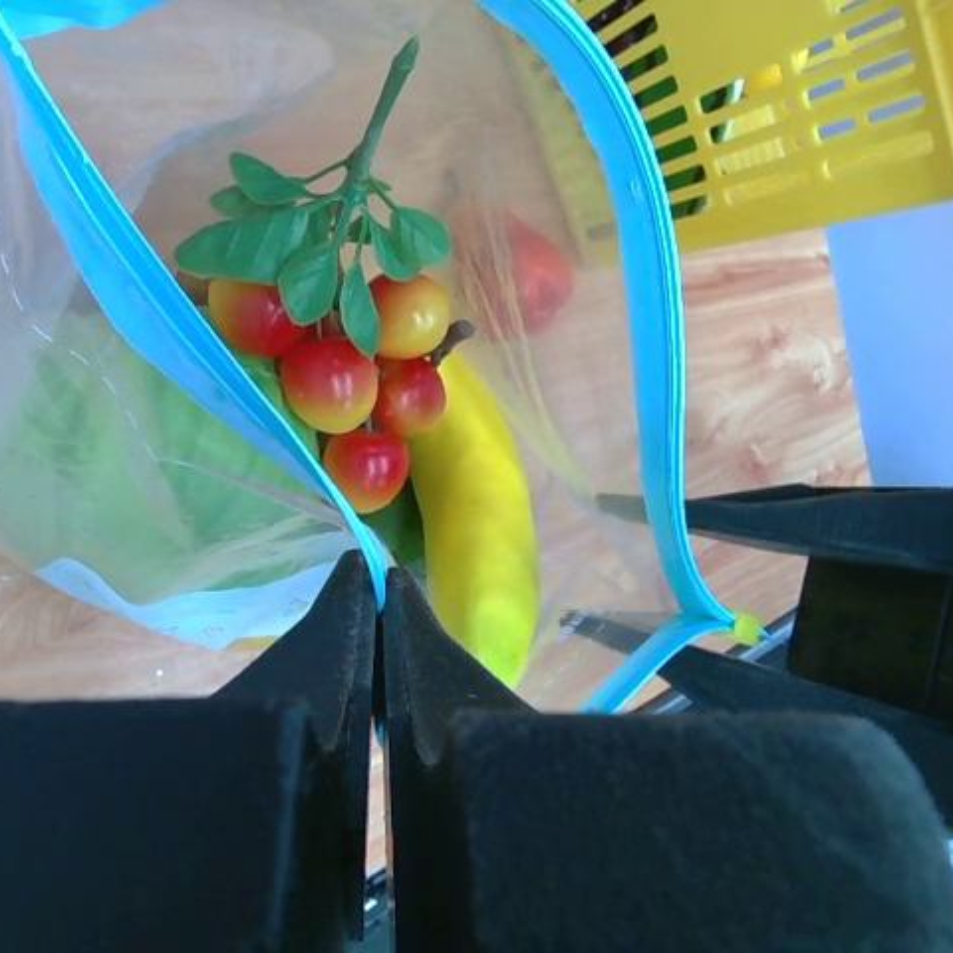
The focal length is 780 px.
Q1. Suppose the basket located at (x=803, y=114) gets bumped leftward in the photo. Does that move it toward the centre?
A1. yes

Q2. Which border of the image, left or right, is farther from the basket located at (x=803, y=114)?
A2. left

